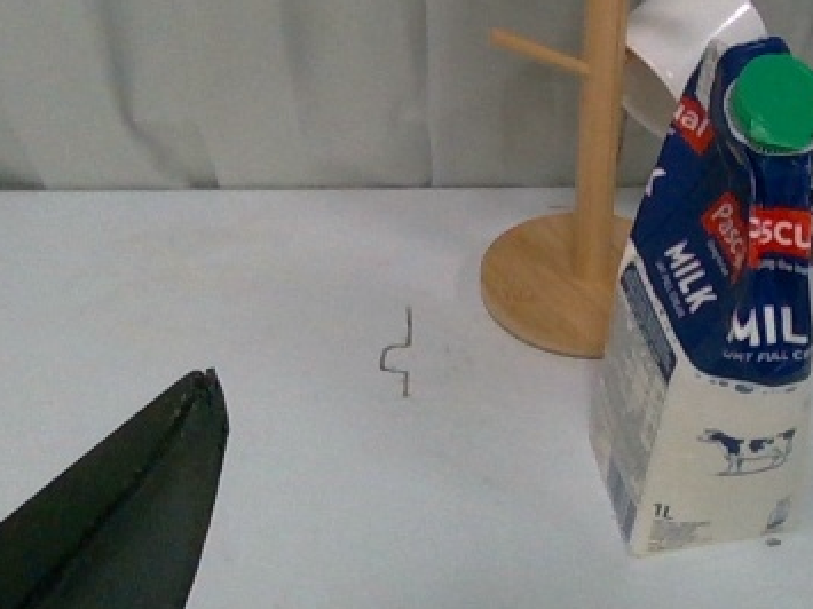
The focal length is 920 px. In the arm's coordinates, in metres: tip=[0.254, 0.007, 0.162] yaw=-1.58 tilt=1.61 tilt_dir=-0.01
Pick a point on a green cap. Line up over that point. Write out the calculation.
Green cap: pixel (777, 95)
Spot straight below the gripper: below the picture
Gap right in the picture ≈ 0.077 m
Gap up in the picture ≈ 0.181 m
Picture right, in the arm's axes = (cos(yaw), sin(yaw)) = (cos(-1.58), sin(-1.58)) = (-0.009, -1.000)
Picture up, in the arm's axes = (-sin(yaw), cos(yaw)) = (1.000, -0.009)
Move = gap right × picture right + gap up × picture up = 0.077 × (-0.009, -1.000) + 0.181 × (1.000, -0.009) = (0.180, -0.079) m
New position = tip + move = (0.254, 0.007) + (0.180, -0.079) = (0.434, -0.072) m
Distance to move = √(0.180² + (-0.079)²) = 0.197 m
Lined up to begin with (within 0.02 m)? 0.197 ≥ 0.02, so no
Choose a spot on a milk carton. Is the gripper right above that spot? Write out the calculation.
Milk carton: pixel (699, 413)
Spot straight below the gripper: below the picture
Gap right in the picture ≈ 0.064 m
Gap up in the picture ≈ 0.165 m
Picture right, in the arm's axes = (cos(yaw), sin(yaw)) = (cos(-1.58), sin(-1.58)) = (-0.009, -1.000)
Picture up, in the arm's axes = (-sin(yaw), cos(yaw)) = (1.000, -0.009)
Move = gap right × picture right + gap up × picture up = 0.064 × (-0.009, -1.000) + 0.165 × (1.000, -0.009) = (0.164, -0.065) m
New position = tip + move = (0.254, 0.007) + (0.164, -0.065) = (0.418, -0.058) m
Distance to move = √(0.164² + (-0.065)²) = 0.176 m
Lined up (within 0.02 m)? 0.176 ≥ 0.02, so no
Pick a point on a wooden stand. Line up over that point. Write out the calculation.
Wooden stand: pixel (548, 275)
Spot straight below the gripper: below the picture
Gap right in the picture ≈ 0.024 m
Gap up in the picture ≈ 0.351 m
Picture right, in the arm's axes = (cos(yaw), sin(yaw)) = (cos(-1.58), sin(-1.58)) = (-0.009, -1.000)
Picture up, in the arm's axes = (-sin(yaw), cos(yaw)) = (1.000, -0.009)
Move = gap right × picture right + gap up × picture up = 0.024 × (-0.009, -1.000) + 0.351 × (1.000, -0.009) = (0.351, -0.027) m
New position = tip + move = (0.254, 0.007) + (0.351, -0.027) = (0.605, -0.020) m
Distance to move = √(0.351² + (-0.027)²) = 0.352 m
Lined up to begin with (within 0.02 m)? 0.352 ≥ 0.02, so no
